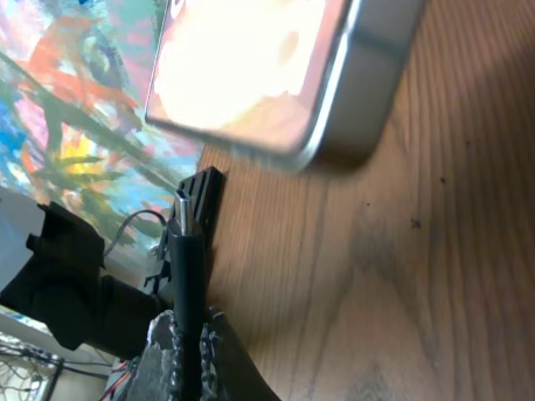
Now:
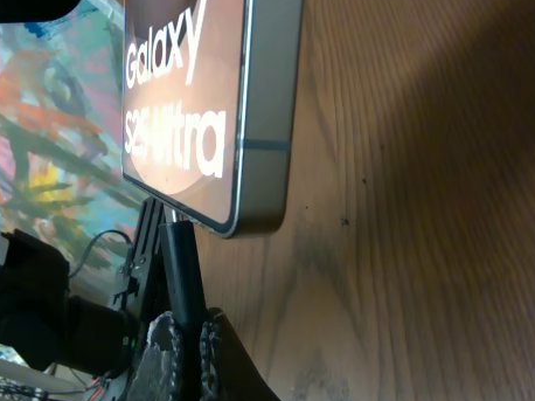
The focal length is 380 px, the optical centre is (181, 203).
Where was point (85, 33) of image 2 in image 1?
[130, 1]
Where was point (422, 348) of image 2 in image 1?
[513, 381]
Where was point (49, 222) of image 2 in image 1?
[77, 195]
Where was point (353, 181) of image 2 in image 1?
[428, 179]
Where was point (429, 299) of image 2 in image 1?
[524, 324]
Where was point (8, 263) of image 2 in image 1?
[45, 235]
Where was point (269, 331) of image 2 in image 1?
[317, 335]
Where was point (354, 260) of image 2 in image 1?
[426, 268]
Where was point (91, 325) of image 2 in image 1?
[123, 308]
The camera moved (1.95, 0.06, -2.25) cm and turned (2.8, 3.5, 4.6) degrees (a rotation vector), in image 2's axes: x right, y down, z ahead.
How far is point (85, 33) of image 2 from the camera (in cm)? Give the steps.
In image 1: (130, 1)
Lens distortion: small
Corrected for the turn = (130, 1) rotated by (-2.8, -3.5, -4.6) degrees = (93, 28)
Parallax in x = 93 - 85 = 8 px, too small to triangulate
Depth by eye: about 77.2 cm
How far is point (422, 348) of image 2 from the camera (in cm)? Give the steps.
In image 1: (513, 381)
Lens distortion: small
Corrected for the turn = (513, 381) rotated by (-2.8, -3.5, -4.6) degrees = (494, 369)
Parallax in x = 494 - 422 = 72 px
Pixels from centre = 494 - 181 = 313 px
Depth = (focal length * move right - pixels from centre * move ahead) / parallax = (380 * 1.95 - 313 * (-2.25)) / 72 = (741 - (-704.25)) / 72 = 1445.25 / 72 = 20.1 cm
